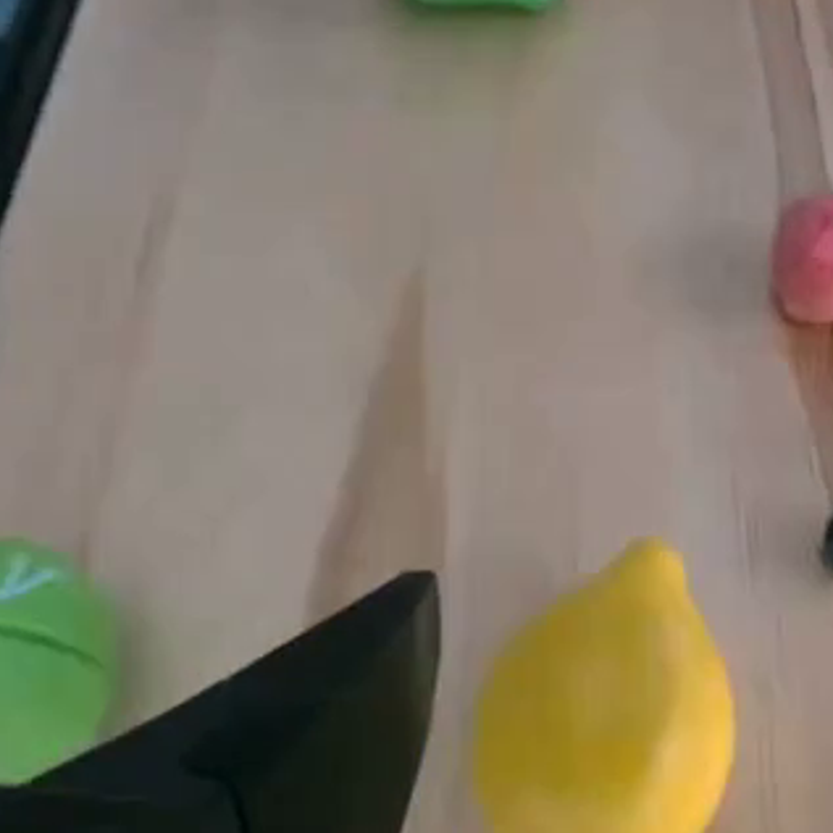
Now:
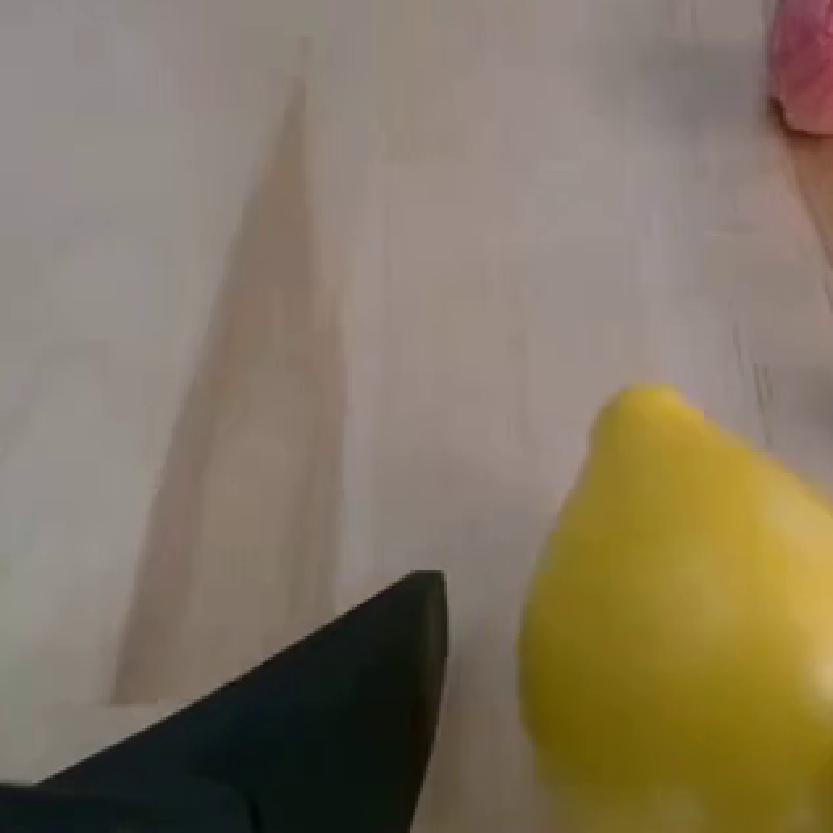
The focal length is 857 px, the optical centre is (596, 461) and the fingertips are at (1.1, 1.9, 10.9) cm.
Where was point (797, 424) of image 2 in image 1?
[773, 562]
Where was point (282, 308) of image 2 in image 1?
[403, 445]
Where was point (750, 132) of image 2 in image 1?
[758, 317]
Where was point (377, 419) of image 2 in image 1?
[470, 533]
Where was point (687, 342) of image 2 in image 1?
[696, 489]
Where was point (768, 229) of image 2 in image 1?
[765, 397]
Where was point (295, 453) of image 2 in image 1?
[412, 556]
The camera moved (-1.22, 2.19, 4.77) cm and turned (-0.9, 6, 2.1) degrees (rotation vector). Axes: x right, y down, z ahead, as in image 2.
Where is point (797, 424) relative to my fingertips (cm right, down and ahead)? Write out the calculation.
Same point in image 1: (773, 562)
Lens distortion: small
With the camera's turn undone = (773, 562) rotated by (0.9, -6, -2.1) degrees = (684, 542)
Disparity in y = 542 - 424 = 118 px
Pixels from centre = 542 - 461 = 81 px
Depth = (focal length * move down - pixels from centre * move ahead) / disparity = (857 * 2.19 - 81 * 4.77) / 118 = (1876.83 - 386.37) / 118 = 1490.46 / 118 = 12.6 cm
Right of the camera = (x - centre x) * depth / focal length = (797 - 596) * 12.6 / 857 = 3.0 cm
Down from the camera = (y - centre y) * depth / focal length = (424 - 461) * 12.6 / 857 = -0.5 cm
From the fingertips = (right, down, depth) - fingertips = (3.0, -0.5, 12.6) - (1.1, 1.9, 10.9) = (1.9, -2.4, 1.7) cm
Between the fingers? no
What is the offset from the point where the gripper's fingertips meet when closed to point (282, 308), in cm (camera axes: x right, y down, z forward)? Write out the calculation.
Same point in image 1: (403, 445)
Lens distortion: small
With the camera's turn undone = (403, 445) rotated by (0.9, -6, -2.1) degrees = (305, 440)
Disparity in y = 440 - 308 = 132 px
Pixels from centre = 440 - 461 = -21 px
Depth = (focal length * move down - pixels from centre * move ahead) / disparity = (857 * 2.19 - (-21) * 4.77) / 132 = (1876.83 - (-100.17)) / 132 = 1977 / 132 = 15.0 cm
Right of the camera = (x - centre x) * depth / focal length = (282 - 596) * 15.0 / 857 = -5.5 cm
Down from the camera = (y - centre y) * depth / focal length = (308 - 461) * 15.0 / 857 = -2.7 cm
From the fingertips = (right, down, depth) - fingertips = (-5.5, -2.7, 15.0) - (1.1, 1.9, 10.9) = (-6.6, -4.6, 4.1) cm
Between the fingers? no
